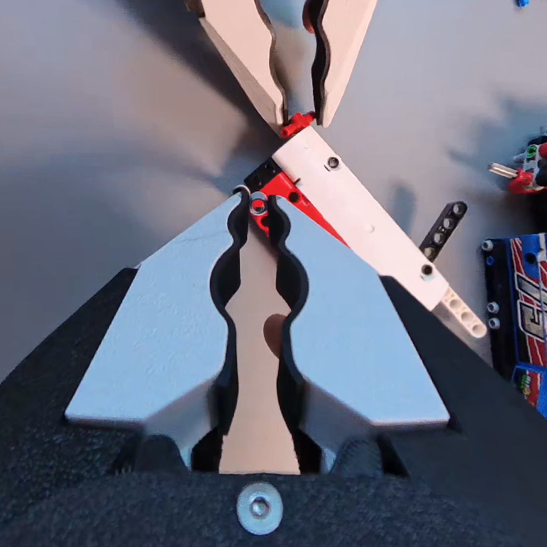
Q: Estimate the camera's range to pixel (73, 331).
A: Relative to the camera, pixel (73, 331) sits at a depth of 7.9 cm.
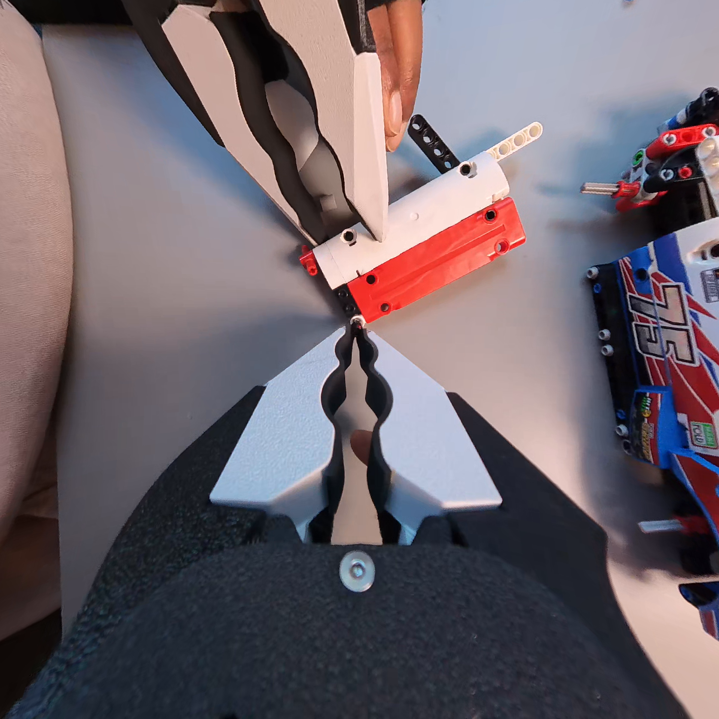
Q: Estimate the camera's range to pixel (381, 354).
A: Relative to the camera, pixel (381, 354) sits at a depth of 11.2 cm.
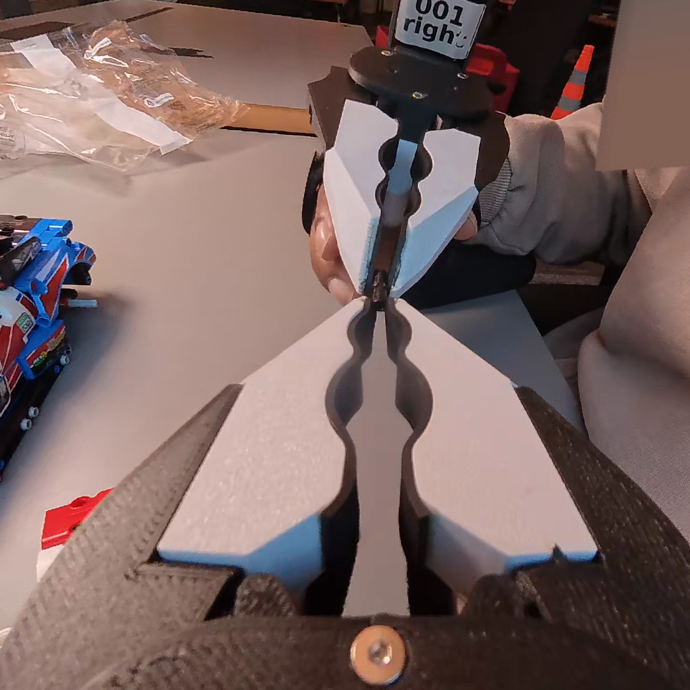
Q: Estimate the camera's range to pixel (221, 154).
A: Relative to the camera, pixel (221, 154) sits at a depth of 56.7 cm.
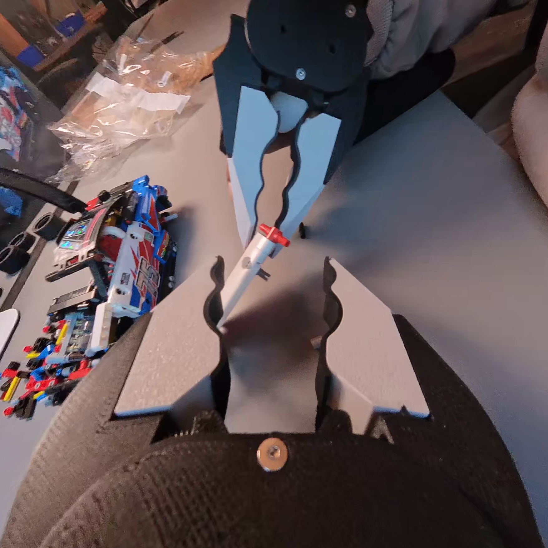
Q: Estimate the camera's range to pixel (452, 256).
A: Relative to the camera, pixel (452, 256) sits at a depth of 17.4 cm.
